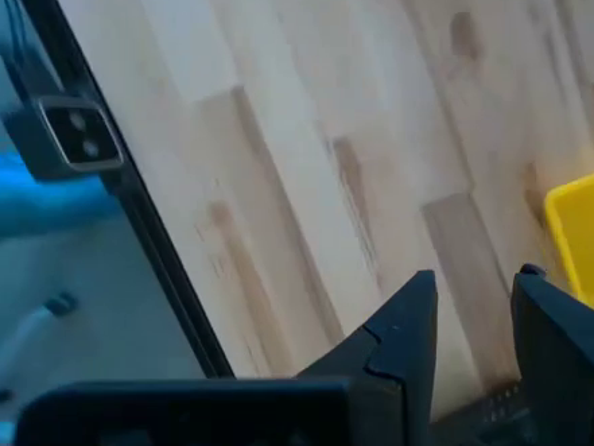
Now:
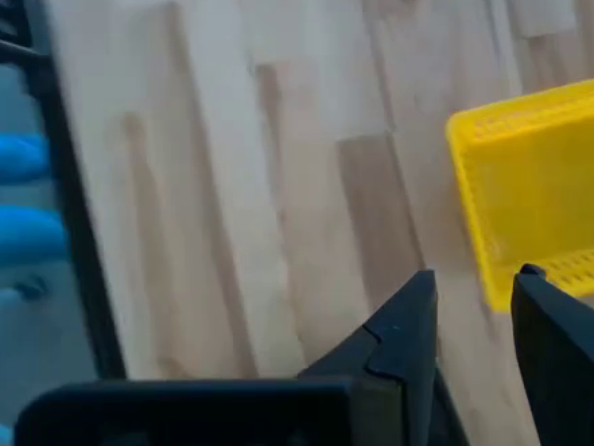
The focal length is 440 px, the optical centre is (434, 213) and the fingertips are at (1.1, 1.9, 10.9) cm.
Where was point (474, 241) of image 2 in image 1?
[571, 281]
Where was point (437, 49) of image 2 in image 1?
[506, 104]
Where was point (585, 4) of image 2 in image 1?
out of view
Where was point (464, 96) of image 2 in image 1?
[536, 146]
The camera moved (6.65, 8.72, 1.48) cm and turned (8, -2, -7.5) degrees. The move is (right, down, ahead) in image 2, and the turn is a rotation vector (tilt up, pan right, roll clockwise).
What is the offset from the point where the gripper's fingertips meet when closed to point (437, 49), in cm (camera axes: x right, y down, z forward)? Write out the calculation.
In image 1: (506, 104)
Lens distortion: small
Corrected for the turn = (506, 104) rotated by (-8, 2, 7.5) degrees = (529, 178)
Disparity in y = 178 - 49 = 129 px
Pixels from centre = 178 - 213 = -35 px
Depth = (focal length · move down - pixels from centre · move ahead) / disparity = (440 · 8.72 - (-35) · 1.48) / 129 = (3836.8 - (-51.8)) / 129 = 3888.6 / 129 = 30.1 cm
Right of the camera = (x - centre x) · depth / focal length = (437 - 434) · 30.1 / 440 = 0.2 cm
Down from the camera = (y - centre y) · depth / focal length = (49 - 213) · 30.1 / 440 = -11.2 cm
From the fingertips = (right, down, depth) - fingertips = (0.2, -11.2, 30.1) - (1.1, 1.9, 10.9) = (-0.9, -13.1, 19.2) cm
Between the fingers? no
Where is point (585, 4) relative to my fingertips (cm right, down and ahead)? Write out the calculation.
In image 1: out of view, so can't triangulate
Depth ≈ 29.4 cm
Right of the camera = (x - centre x) · depth / focal length = (585 - 434) · 29.4 / 440 = 10.1 cm
Down from the camera = (y - centre y) · depth / focal length = (4 - 213) · 29.4 / 440 = -14.0 cm
From the fingertips = (right, down, depth) - fingertips = (10.1, -14.0, 29.4) - (1.1, 1.9, 10.9) = (9.0, -15.9, 18.5) cm
Between the fingers? no
